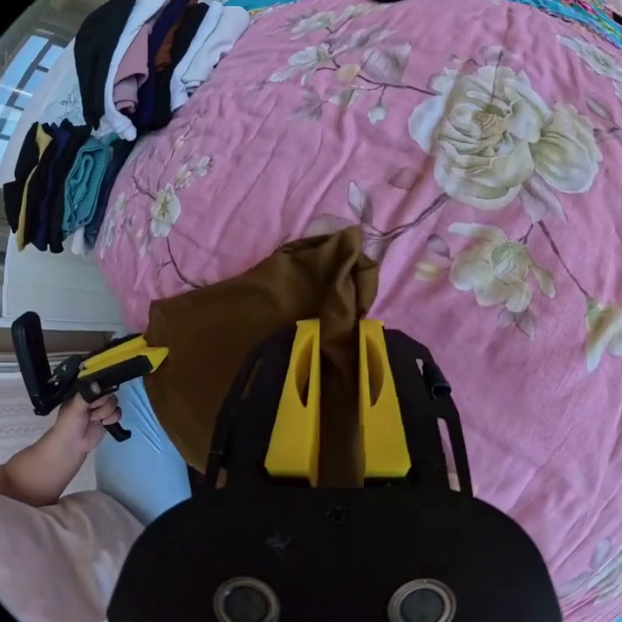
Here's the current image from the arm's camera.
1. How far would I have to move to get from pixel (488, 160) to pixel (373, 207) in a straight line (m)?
About 0.10 meters.
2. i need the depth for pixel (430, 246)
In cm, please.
It's about 15 centimeters away.
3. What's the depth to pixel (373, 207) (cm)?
Around 17 centimeters.
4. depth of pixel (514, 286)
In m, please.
0.12 meters from the camera.
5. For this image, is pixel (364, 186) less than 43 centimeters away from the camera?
yes
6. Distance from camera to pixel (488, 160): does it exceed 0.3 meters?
no
